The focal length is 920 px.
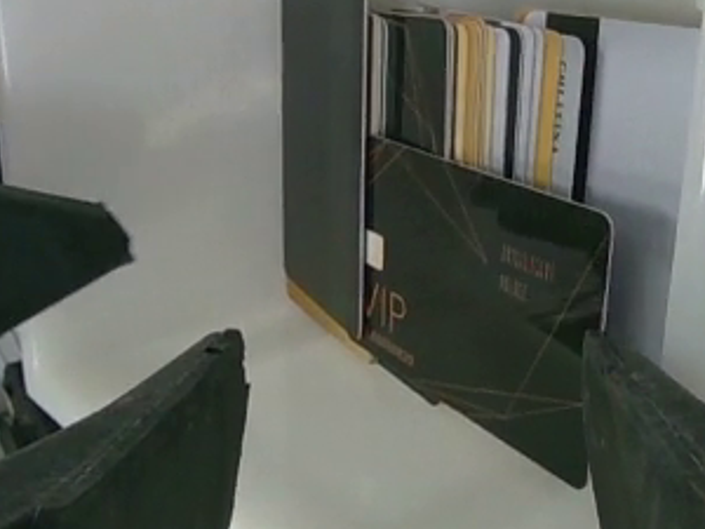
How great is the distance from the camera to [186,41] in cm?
23.1

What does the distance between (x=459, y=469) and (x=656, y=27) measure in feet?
0.31

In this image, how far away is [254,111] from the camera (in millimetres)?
247

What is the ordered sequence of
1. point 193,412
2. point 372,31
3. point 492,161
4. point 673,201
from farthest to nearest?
point 372,31 → point 492,161 → point 673,201 → point 193,412

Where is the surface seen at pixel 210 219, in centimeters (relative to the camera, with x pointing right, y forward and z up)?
(-3.7, 24.9, 1.2)

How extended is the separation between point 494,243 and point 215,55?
0.318ft

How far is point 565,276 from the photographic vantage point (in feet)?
0.55

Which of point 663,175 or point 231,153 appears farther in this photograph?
point 231,153

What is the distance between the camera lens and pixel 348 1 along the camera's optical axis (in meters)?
0.21

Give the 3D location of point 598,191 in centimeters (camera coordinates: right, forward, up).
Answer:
(4.7, 17.2, 1.4)

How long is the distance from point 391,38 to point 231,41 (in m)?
0.06

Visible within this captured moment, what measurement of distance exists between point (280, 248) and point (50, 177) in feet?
0.22

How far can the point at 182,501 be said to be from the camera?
0.379ft

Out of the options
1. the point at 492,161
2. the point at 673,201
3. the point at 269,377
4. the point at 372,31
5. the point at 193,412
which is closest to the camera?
the point at 193,412

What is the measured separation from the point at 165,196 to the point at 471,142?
0.09 metres

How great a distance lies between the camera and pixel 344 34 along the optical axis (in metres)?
0.21

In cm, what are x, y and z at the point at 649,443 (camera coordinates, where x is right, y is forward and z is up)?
(3.1, 9.4, -1.9)

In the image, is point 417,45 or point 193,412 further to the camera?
point 417,45

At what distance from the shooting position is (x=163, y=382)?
123mm

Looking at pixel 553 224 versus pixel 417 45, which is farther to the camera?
pixel 417 45

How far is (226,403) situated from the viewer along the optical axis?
0.14m

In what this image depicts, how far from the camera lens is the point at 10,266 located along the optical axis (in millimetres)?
193

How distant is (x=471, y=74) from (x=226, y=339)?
3.00 inches
